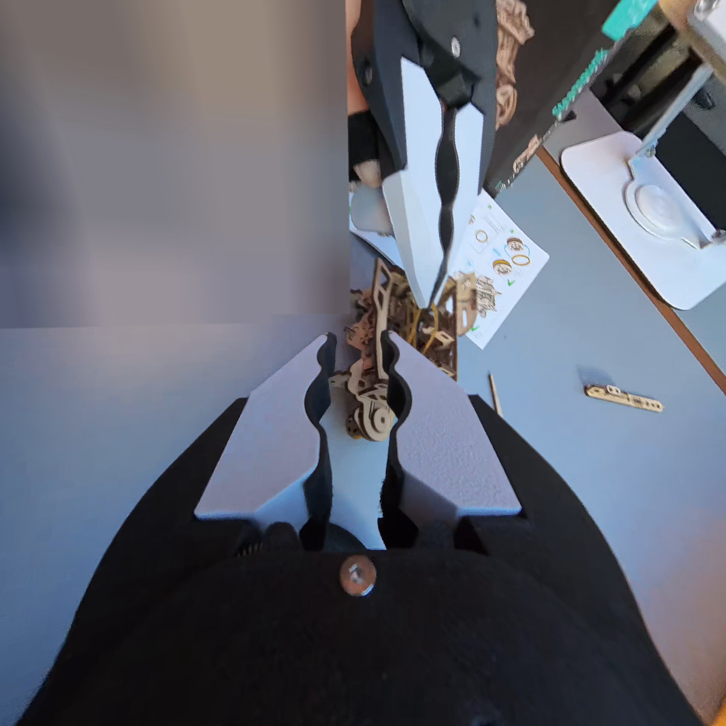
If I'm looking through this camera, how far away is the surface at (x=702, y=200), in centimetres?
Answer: approx. 93.8 centimetres
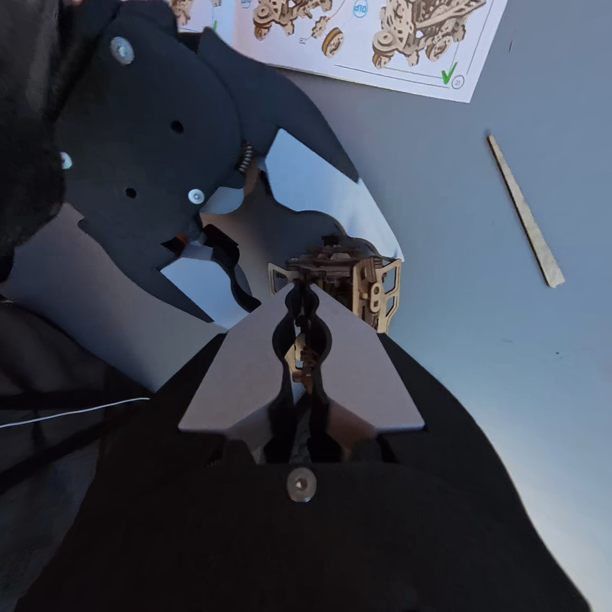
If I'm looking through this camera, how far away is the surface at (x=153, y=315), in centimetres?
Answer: approx. 25.7 centimetres
